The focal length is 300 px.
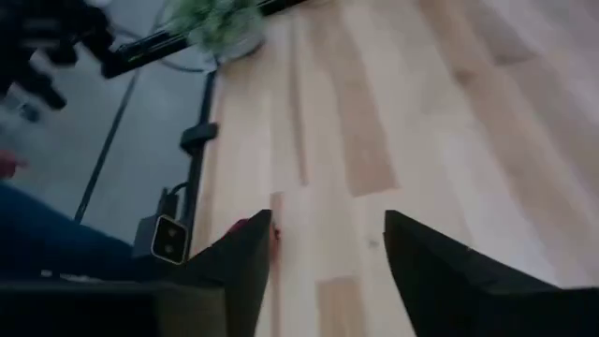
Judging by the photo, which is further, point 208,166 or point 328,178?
point 208,166

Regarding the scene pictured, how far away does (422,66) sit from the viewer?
0.357m

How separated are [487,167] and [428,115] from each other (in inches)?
3.17

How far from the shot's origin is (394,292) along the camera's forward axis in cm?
24.3

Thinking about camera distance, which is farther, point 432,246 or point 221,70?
point 221,70

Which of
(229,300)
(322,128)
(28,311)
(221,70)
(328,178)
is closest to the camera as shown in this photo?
(28,311)

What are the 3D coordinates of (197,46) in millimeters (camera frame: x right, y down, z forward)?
(-153, -184, 454)

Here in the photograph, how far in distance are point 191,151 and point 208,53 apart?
16.8 centimetres

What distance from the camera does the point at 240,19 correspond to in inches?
17.49

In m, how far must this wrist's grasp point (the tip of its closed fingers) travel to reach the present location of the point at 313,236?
0.189

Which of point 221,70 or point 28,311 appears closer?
point 28,311

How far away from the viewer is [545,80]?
0.294 metres

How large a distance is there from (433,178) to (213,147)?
0.274m

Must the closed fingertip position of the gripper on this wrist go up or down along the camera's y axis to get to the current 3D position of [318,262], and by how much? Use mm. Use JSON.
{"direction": "down", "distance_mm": 67}

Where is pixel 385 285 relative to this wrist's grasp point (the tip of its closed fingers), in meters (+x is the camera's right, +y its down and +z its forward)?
(0.060, 0.077, 0.139)

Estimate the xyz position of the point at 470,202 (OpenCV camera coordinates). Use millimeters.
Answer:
(146, 29, 258)

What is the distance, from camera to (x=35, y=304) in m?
0.035

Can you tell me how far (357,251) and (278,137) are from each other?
17.4 centimetres

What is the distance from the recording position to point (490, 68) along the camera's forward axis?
32.3 cm

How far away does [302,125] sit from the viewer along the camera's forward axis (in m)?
0.372

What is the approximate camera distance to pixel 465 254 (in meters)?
0.071

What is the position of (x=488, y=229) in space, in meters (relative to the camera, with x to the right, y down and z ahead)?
(0.152, 0.049, 0.243)

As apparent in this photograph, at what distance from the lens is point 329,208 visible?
11.84 inches

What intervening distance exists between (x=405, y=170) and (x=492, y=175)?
0.073 m

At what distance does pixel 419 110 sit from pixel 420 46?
107mm

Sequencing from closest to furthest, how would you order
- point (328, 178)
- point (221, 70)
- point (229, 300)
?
1. point (229, 300)
2. point (328, 178)
3. point (221, 70)

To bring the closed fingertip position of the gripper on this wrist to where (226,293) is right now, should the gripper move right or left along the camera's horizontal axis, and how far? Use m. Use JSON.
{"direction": "left", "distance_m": 0.025}
